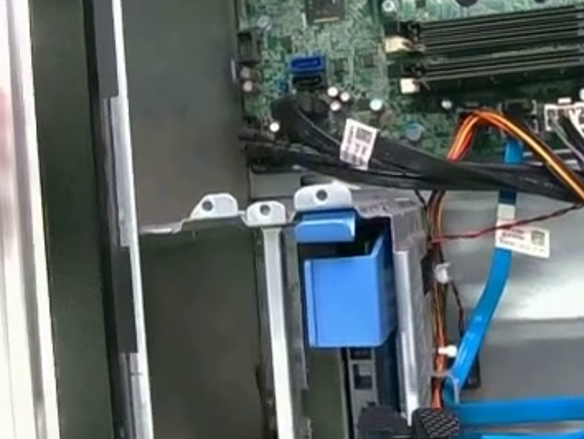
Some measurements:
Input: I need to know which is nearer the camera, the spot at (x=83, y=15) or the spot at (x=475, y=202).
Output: the spot at (x=83, y=15)
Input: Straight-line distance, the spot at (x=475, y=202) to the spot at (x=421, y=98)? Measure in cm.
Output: 5.8 cm
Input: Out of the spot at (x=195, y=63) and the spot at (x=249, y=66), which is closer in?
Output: the spot at (x=195, y=63)
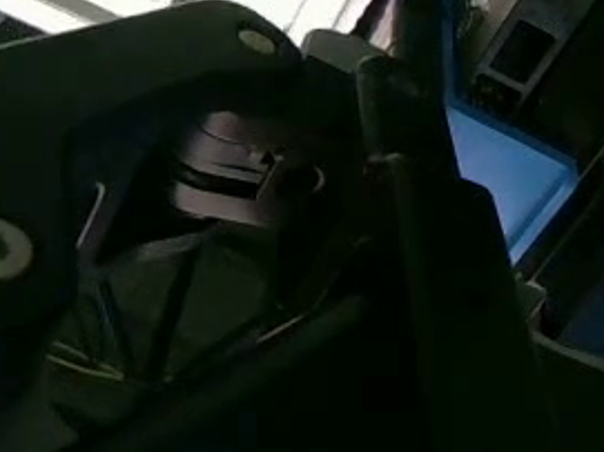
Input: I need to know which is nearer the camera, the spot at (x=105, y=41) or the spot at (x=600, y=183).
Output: the spot at (x=105, y=41)
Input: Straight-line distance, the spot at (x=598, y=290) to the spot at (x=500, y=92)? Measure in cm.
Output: 3.1 cm
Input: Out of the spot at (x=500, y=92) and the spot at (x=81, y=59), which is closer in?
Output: the spot at (x=81, y=59)
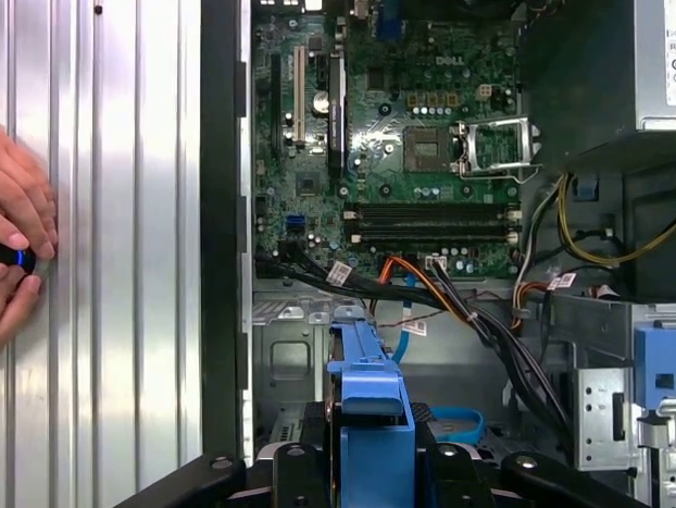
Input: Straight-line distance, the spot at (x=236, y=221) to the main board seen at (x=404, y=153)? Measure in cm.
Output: 21.2 cm
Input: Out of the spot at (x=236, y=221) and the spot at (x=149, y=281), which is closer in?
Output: the spot at (x=236, y=221)
